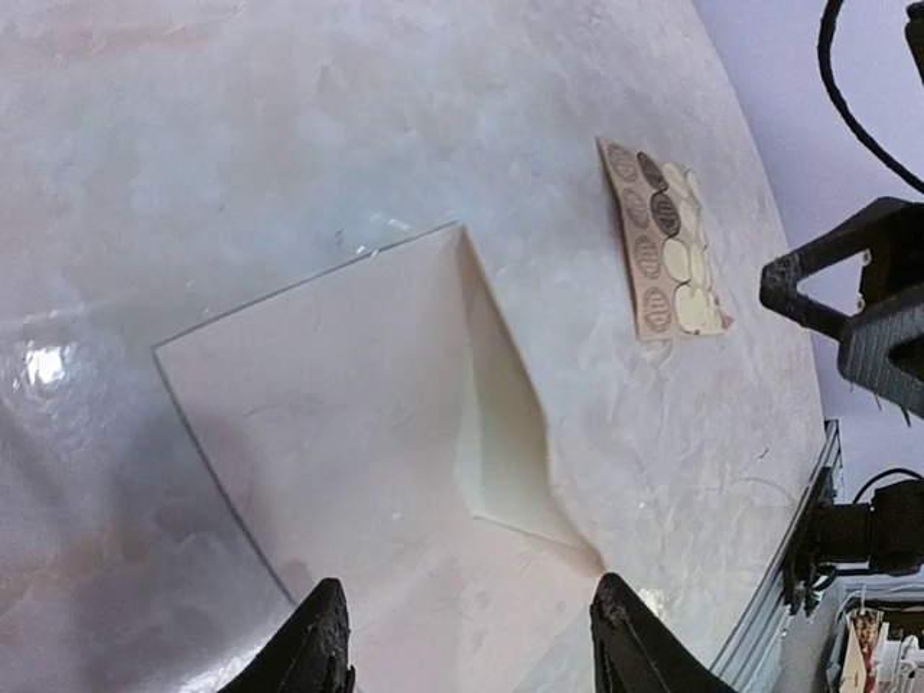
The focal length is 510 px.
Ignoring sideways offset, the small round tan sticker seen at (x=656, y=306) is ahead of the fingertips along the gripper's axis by 18.0 centimetres.
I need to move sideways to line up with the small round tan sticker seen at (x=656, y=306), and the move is 10.3 centimetres right.
